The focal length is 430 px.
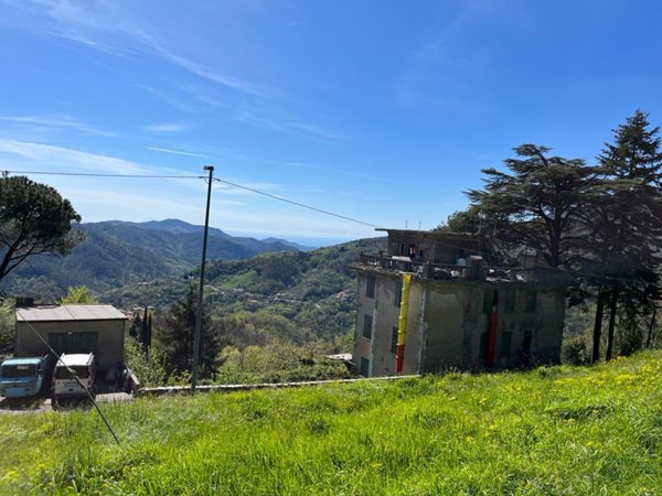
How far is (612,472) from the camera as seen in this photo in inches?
182

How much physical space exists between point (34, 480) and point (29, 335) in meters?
20.6

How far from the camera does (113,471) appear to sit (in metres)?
5.61

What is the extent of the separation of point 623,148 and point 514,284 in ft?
41.1

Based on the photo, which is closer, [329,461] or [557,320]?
[329,461]

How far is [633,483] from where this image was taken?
432 cm

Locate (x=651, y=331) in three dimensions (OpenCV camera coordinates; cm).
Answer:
(2259, 587, 3061)

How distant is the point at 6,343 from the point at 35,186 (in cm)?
1093

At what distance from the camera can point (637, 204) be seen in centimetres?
2378

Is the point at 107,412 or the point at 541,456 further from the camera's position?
the point at 107,412

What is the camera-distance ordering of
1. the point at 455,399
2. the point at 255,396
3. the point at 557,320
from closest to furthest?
the point at 455,399
the point at 255,396
the point at 557,320

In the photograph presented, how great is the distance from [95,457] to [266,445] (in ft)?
7.50

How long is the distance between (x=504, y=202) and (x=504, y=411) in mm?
21194

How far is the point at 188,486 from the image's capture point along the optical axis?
488 cm

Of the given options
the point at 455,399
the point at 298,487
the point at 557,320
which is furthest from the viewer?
the point at 557,320

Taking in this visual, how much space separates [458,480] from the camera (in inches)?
179

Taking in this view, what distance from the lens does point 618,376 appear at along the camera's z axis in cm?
914

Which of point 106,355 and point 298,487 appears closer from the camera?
point 298,487

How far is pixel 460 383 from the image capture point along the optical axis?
43.5 ft

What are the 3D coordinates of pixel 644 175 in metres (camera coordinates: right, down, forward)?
(19.99, -4.60, 27.66)

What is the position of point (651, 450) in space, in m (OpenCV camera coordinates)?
(3.77, 2.38, 5.11)

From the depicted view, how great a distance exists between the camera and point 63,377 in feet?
58.1

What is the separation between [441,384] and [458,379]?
1410mm
